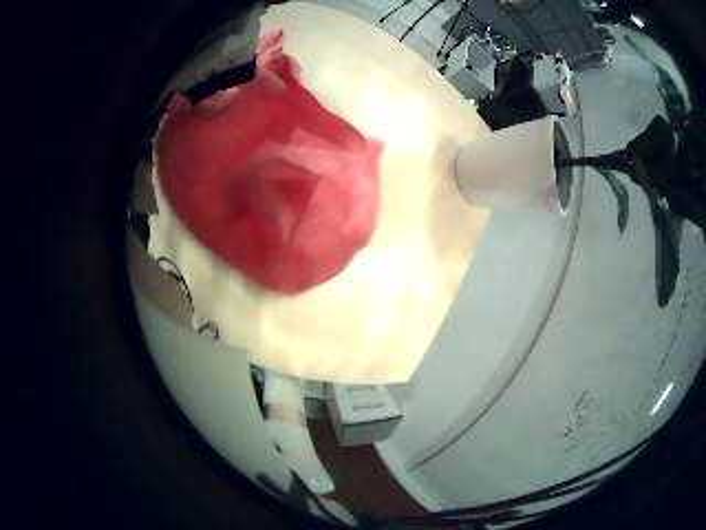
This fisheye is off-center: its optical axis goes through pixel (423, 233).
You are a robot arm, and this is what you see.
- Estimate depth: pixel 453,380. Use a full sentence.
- The camera depth at pixel 453,380 is 676 mm.
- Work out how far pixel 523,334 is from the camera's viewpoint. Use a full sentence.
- From the lens, pixel 523,334 is about 570 mm away.
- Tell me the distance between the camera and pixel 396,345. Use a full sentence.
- As far as I can tell, pixel 396,345 is 349 mm from the camera.
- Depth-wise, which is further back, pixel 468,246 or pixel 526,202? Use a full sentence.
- Of pixel 468,246 and pixel 526,202, the one farther from the camera is pixel 468,246.
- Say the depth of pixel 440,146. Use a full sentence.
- The z-distance from the camera to pixel 440,146 is 329 mm.
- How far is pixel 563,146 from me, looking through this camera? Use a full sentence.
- Relative to the camera, pixel 563,146 sits at a depth of 252 mm.
